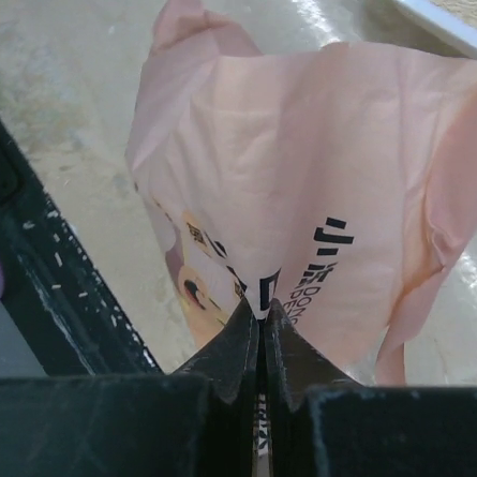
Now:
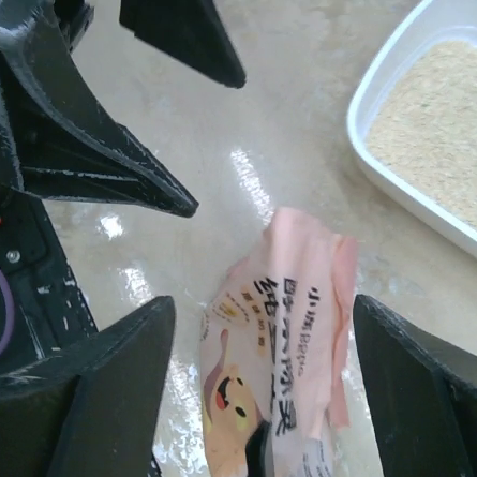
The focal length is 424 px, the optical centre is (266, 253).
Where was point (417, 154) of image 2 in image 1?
out of view
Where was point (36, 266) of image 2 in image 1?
[15, 199]
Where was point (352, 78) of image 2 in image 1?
out of view
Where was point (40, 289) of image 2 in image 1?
[25, 225]
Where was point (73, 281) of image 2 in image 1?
[55, 211]
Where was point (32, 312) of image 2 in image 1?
[24, 250]
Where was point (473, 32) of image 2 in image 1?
out of view
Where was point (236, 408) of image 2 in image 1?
hidden
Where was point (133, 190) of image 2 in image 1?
moved
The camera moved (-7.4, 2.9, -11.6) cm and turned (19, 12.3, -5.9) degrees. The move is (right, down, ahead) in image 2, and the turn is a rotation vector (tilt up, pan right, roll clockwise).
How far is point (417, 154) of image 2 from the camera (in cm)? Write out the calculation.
In image 1: out of view, so can't triangulate
Depth ≈ 49.0 cm
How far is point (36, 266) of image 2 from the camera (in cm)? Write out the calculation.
In image 1: (15, 199)
Lens distortion: small
Corrected for the turn = (15, 199) rotated by (-19, -12.3, 5.9) degrees = (-129, 309)
Parallax in x = -129 - 36 = -165 px
Pixels from centre = -129 - 266 = -395 px
Depth = (focal length × move right - pixels from centre × move ahead) / parallax = (424 × (-7.4) - (-395) × (-11.6)) / (-165) = (-3137.6 - 4582) / (-165) = -7719.6 / (-165) = 46.8 cm
